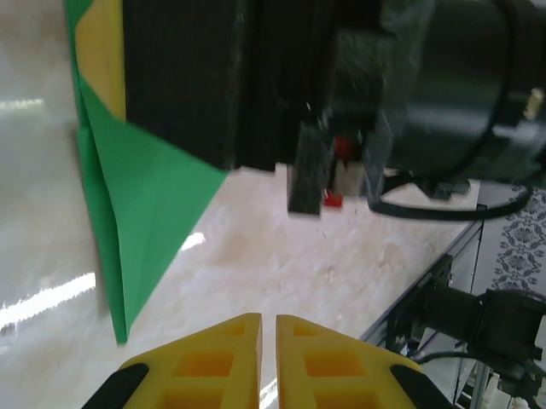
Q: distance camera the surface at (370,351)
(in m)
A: 0.069 meters.
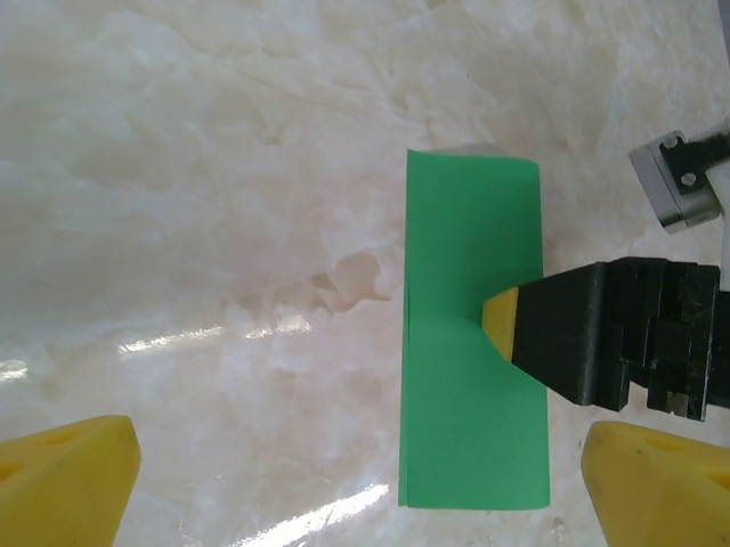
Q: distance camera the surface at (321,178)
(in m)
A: 0.220 meters.
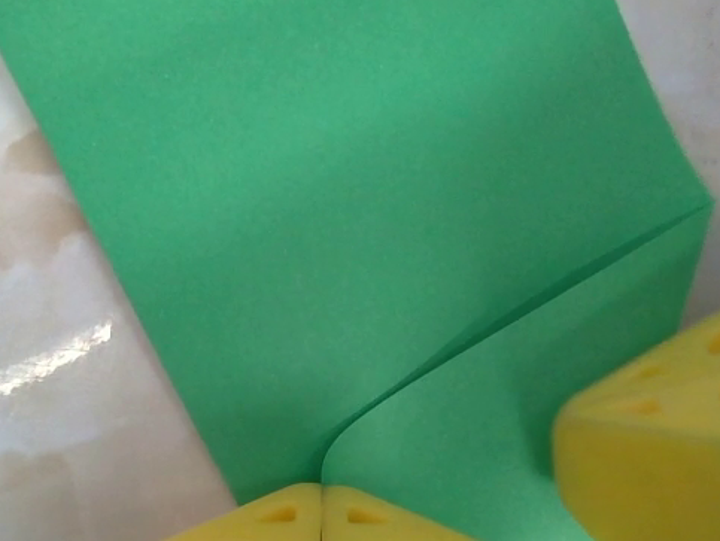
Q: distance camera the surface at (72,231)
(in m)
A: 0.083 meters.
